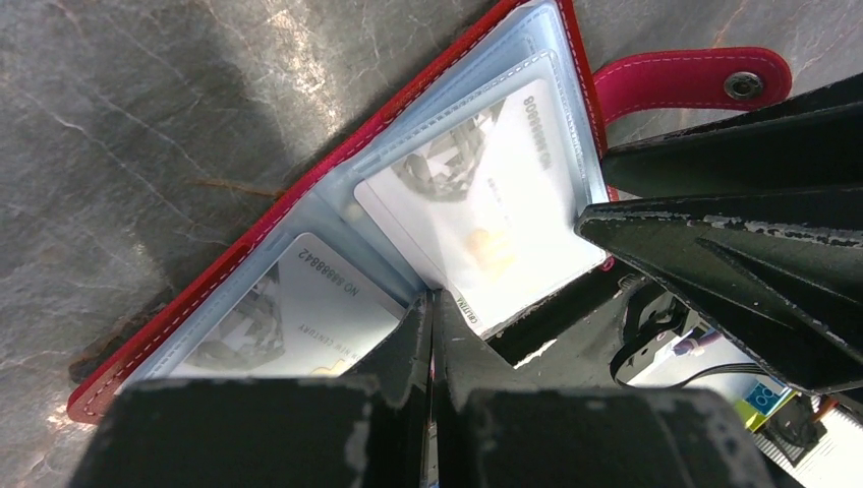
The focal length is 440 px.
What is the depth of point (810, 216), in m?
0.098
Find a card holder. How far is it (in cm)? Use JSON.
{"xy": [312, 231], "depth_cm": 10.9}
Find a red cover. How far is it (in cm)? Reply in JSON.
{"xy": [633, 71], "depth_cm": 13.7}
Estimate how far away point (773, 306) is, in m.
0.124
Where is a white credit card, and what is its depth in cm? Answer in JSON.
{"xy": [468, 203], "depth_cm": 12.6}
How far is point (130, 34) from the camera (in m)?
0.076
